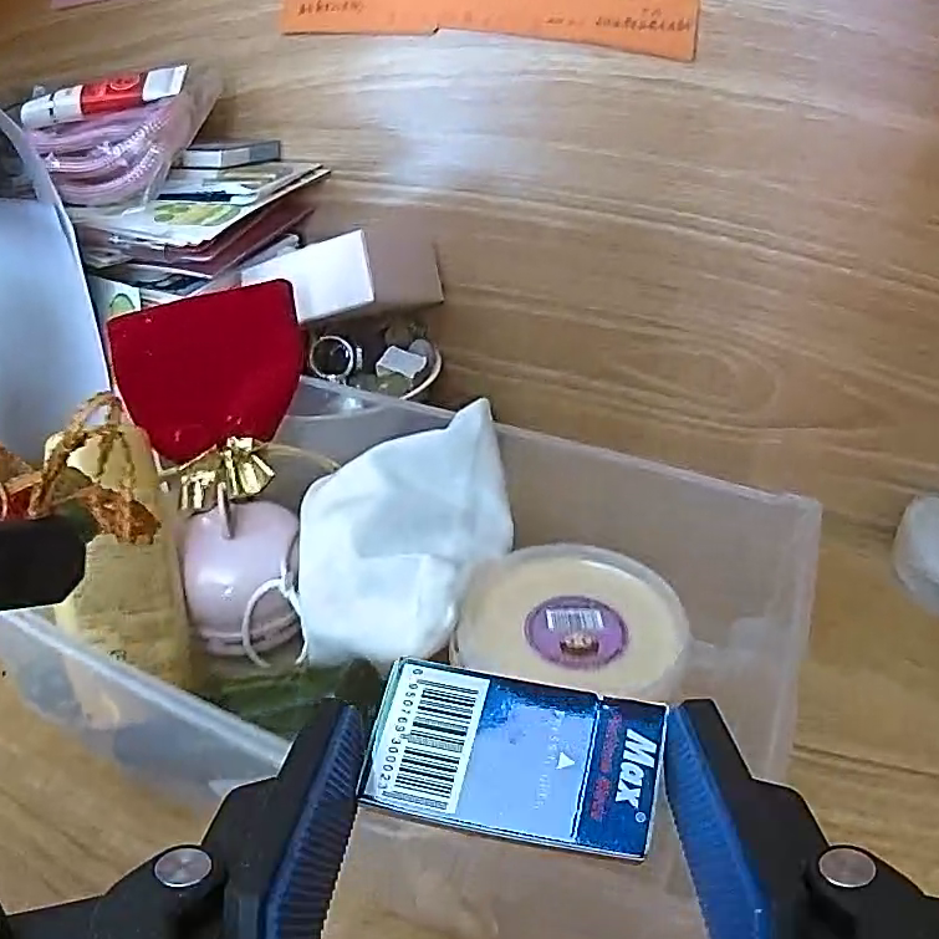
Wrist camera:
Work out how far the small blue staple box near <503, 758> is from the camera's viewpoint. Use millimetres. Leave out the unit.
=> 117
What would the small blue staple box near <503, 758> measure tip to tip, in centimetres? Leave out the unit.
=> 4.6
